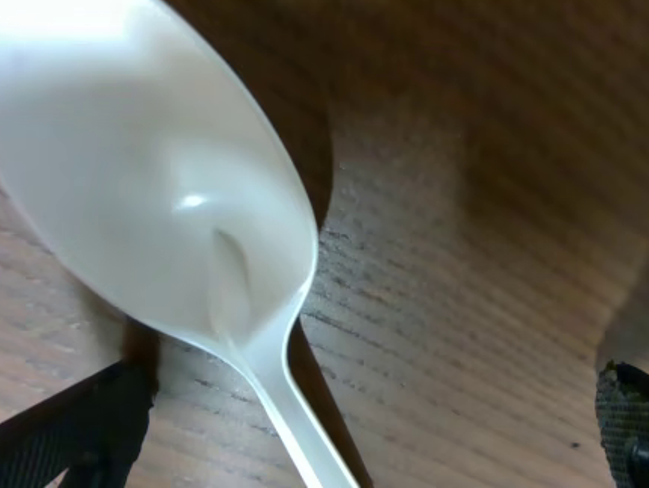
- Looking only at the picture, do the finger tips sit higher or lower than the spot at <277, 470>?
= higher
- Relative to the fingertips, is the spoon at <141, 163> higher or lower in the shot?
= higher
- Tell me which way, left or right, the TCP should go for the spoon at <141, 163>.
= left
